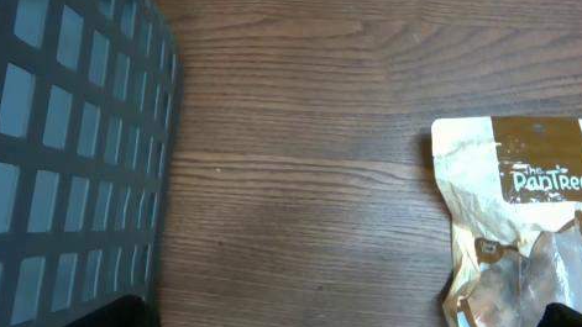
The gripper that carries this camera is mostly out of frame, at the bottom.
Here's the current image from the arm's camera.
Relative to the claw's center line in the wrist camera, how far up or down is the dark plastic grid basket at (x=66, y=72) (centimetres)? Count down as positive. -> -3.7
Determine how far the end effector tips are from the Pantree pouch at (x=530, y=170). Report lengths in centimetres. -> 23.0
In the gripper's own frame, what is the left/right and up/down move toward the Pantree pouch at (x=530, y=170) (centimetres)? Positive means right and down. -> 13.1, 4.6
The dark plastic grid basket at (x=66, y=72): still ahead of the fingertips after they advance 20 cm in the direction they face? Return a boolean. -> false
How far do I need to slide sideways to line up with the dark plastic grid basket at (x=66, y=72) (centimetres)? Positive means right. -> -12.2
